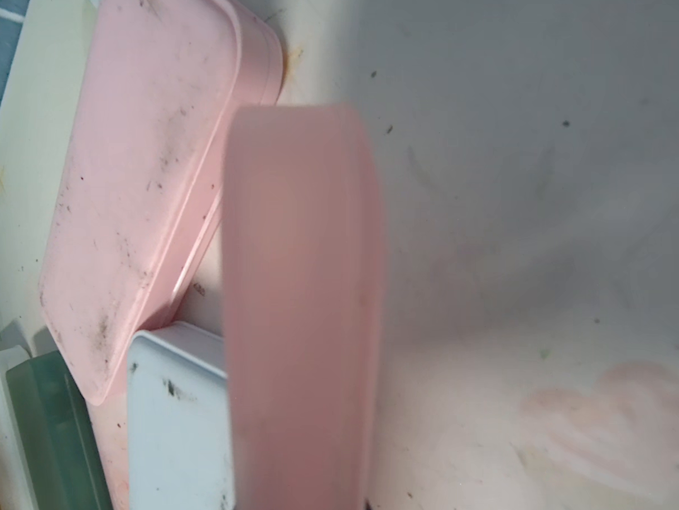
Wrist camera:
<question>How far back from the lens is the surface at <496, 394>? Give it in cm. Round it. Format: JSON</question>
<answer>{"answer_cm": 12}</answer>
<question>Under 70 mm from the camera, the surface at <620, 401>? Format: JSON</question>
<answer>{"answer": false}</answer>
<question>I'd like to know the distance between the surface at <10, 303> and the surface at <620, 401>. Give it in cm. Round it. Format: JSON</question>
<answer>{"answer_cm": 44}</answer>
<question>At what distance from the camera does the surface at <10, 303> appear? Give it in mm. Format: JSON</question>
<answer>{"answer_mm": 316}</answer>
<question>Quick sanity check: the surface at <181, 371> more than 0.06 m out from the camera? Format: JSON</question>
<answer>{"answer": true}</answer>
